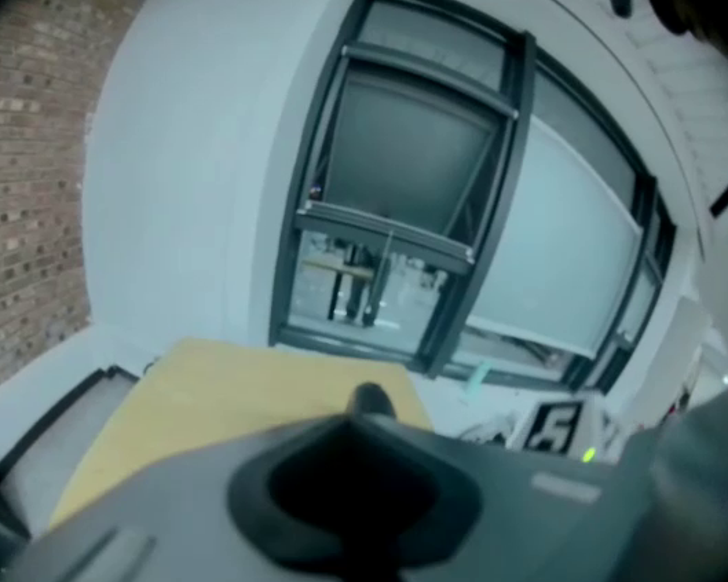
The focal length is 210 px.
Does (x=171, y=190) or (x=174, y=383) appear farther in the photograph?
(x=171, y=190)

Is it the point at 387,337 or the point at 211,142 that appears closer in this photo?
the point at 211,142

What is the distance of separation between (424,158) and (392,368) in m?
1.06

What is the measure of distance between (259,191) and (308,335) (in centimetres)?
77.6

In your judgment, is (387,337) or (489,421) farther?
(387,337)

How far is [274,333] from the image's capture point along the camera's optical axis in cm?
98.0

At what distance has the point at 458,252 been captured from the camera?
936 mm

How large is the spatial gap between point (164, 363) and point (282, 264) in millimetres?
635

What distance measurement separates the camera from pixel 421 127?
0.94 meters

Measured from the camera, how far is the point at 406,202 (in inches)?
43.19

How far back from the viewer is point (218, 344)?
1.393ft

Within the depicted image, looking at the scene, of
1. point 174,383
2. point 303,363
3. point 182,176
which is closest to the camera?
point 174,383

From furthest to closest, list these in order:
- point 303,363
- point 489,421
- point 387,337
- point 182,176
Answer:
point 387,337 > point 489,421 > point 182,176 > point 303,363

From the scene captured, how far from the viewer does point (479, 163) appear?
0.97 m

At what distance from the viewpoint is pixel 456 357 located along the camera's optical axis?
1.29 metres

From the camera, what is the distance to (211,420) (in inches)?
9.80

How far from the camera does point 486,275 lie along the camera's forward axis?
0.94m

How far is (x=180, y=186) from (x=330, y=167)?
721 millimetres

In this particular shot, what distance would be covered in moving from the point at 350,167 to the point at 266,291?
2.513 ft

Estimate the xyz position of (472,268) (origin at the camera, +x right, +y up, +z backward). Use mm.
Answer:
(523, 113, -950)

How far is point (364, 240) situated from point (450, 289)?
552mm

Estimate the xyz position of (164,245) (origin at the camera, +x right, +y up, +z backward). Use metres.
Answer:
(-0.744, 0.194, -0.585)

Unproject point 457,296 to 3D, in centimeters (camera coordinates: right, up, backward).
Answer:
(48.1, -2.2, -102.6)
